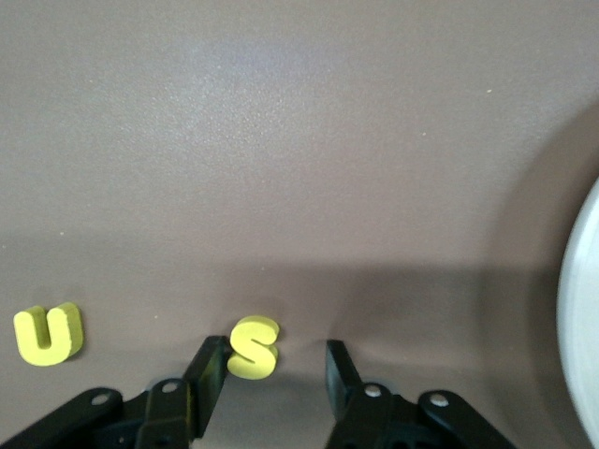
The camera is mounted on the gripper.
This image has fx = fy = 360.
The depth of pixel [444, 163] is 147 mm.
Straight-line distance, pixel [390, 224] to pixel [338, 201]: 24 mm.
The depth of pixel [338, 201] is 150 mm.
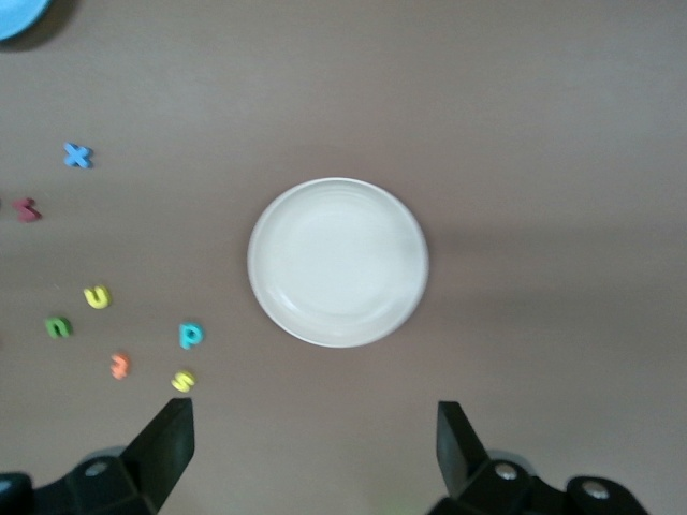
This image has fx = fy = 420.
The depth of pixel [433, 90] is 441 mm.
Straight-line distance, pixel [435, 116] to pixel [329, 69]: 124 mm.
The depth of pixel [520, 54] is 430 mm.
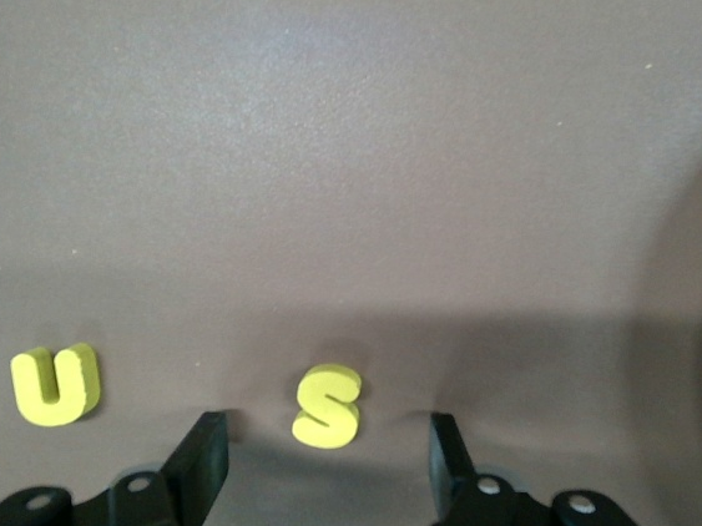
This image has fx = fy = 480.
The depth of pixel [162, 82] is 152 mm.
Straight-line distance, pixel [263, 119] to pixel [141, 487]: 107 mm.
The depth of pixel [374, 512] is 158 mm.
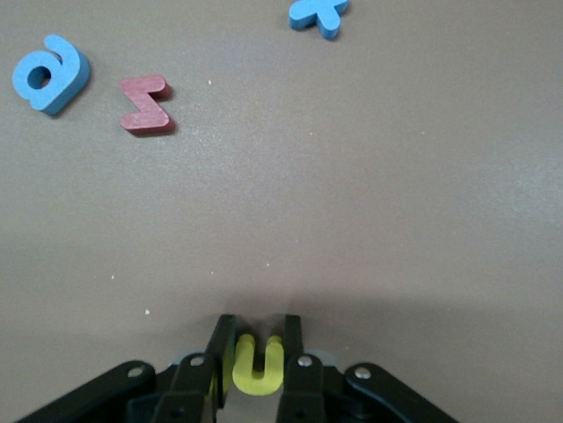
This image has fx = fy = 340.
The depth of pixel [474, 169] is 164 mm.
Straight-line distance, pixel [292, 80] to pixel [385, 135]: 53 mm.
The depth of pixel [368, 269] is 162 mm.
